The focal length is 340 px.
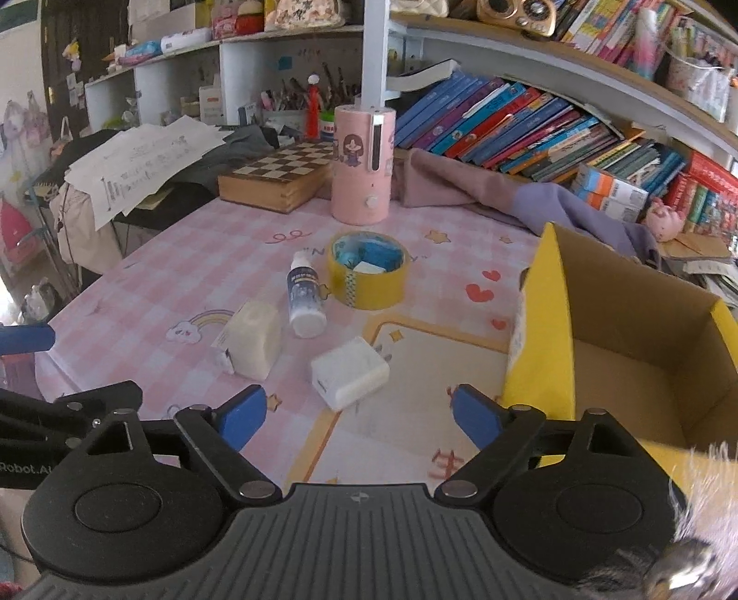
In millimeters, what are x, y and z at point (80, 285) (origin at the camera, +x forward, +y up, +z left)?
(916, 78, 973)

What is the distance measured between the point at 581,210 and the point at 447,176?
0.251 metres

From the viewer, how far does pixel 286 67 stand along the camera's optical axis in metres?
0.827

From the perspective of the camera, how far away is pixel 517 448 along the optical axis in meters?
0.067

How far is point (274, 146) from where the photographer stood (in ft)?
2.351

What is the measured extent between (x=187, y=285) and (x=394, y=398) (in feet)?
0.878

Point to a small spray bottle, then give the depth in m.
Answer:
[305, 296], 0.313 m

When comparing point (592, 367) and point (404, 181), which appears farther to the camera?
point (404, 181)

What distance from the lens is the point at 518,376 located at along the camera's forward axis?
240 millimetres

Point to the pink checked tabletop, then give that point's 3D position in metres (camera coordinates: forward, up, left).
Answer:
(185, 277), at (0.382, 0.036, 0.210)

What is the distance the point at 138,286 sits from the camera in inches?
14.40

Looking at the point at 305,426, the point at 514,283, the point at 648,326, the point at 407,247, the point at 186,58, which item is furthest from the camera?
the point at 186,58

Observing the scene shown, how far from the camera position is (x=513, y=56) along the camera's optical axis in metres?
0.590

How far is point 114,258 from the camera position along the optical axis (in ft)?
2.026

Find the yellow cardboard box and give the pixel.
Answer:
(614, 342)

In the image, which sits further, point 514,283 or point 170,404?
point 514,283

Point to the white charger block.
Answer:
(349, 373)

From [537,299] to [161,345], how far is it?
34.4 centimetres

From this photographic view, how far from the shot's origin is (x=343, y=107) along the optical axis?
1.337 feet

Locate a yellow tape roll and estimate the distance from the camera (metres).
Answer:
(369, 273), 0.358 metres

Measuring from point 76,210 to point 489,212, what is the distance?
856mm

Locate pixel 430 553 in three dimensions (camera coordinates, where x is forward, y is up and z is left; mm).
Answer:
(41, -37, -11)
